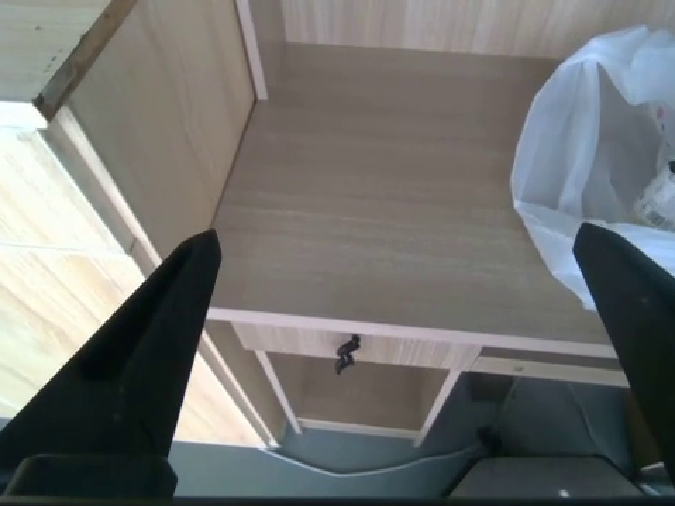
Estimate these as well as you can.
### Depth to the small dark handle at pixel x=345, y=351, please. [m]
0.496 m

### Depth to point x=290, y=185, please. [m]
0.559 m

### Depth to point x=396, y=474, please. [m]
1.015 m

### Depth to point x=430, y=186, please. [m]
0.557 m

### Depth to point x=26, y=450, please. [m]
0.070 m

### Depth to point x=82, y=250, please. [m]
0.373 m

